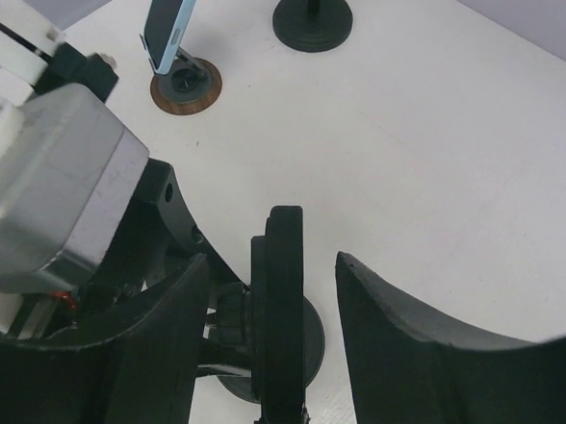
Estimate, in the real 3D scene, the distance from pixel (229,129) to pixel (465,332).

The 3D distance between pixel (229,129) and pixel (465,332) comes to 424 millimetres.

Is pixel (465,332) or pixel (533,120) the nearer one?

The nearer to the camera, of pixel (465,332) and pixel (533,120), is pixel (465,332).

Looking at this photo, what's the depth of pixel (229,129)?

From the lens, pixel (229,129) is about 466 millimetres away.

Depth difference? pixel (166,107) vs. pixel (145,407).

Measured from the camera, pixel (166,107) sits behind pixel (145,407) by 397 millimetres.

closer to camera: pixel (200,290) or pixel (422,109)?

Of pixel (200,290) and pixel (422,109), the camera is closer to pixel (200,290).

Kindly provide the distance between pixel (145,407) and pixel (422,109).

The actual distance between pixel (145,407) and pixel (422,109) is close to 481 millimetres.

